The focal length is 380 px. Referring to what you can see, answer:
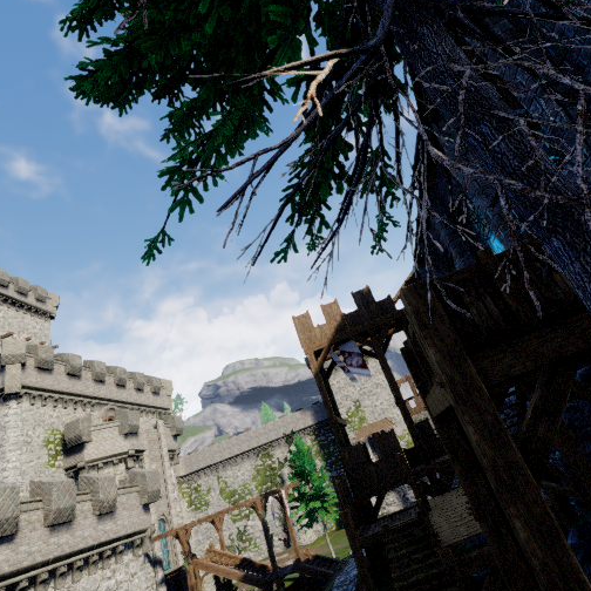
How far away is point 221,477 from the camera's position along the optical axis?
57.3m

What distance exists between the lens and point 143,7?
1.17m

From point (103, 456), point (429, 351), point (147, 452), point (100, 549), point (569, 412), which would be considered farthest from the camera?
point (147, 452)

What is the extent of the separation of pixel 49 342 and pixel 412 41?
56.1 metres

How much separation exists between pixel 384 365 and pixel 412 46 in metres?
19.8

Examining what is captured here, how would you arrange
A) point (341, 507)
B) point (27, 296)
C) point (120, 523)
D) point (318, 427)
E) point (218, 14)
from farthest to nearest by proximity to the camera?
point (318, 427)
point (27, 296)
point (120, 523)
point (341, 507)
point (218, 14)

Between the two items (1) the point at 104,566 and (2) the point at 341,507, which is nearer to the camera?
(2) the point at 341,507

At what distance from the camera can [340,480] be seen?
55.3 feet

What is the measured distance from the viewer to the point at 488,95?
1.95 meters

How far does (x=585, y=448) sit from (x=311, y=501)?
3215 cm

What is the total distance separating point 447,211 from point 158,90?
30.0ft

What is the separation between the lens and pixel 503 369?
3.78 m

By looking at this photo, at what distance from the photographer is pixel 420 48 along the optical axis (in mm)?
2124

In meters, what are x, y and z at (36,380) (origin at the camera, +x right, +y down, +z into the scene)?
(-19.57, 6.48, 30.58)

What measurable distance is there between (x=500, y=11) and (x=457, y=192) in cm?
810

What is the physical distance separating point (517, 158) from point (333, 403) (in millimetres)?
23048

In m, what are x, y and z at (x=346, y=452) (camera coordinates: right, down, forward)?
(2.77, 8.17, 19.65)

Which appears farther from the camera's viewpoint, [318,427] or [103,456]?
[318,427]

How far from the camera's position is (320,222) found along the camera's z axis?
3.83m

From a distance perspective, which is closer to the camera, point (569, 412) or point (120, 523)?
point (569, 412)

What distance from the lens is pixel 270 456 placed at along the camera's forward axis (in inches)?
2225

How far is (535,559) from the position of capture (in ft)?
10.4

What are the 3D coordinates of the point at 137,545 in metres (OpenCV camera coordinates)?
(-9.14, 14.75, 23.33)
